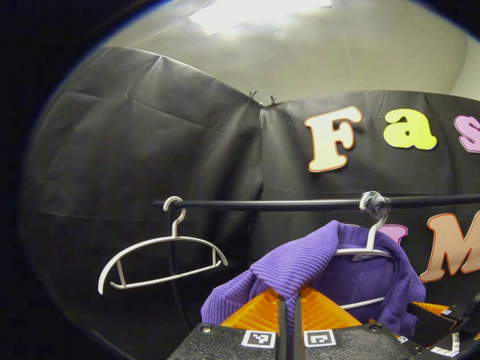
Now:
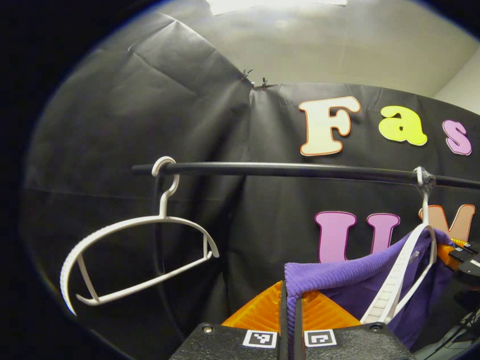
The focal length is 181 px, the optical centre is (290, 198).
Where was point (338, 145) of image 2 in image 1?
[342, 159]
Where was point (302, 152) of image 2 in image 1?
[311, 168]
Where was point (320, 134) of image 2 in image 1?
[325, 149]
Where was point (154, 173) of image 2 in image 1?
[165, 209]
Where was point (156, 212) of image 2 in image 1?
[169, 233]
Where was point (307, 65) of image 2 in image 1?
[317, 74]
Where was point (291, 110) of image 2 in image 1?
[298, 127]
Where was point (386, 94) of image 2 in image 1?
[390, 97]
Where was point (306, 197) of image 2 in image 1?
[315, 211]
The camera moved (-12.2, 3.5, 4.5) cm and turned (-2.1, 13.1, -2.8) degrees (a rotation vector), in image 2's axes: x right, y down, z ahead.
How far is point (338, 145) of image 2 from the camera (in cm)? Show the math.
Same point in image 1: (342, 159)
Lens distortion: too large to triangulate
Estimated depth ≈ 63.2 cm
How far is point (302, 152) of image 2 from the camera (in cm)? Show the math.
Same point in image 1: (311, 168)
Lens distortion: too large to triangulate
Estimated depth ≈ 65.5 cm
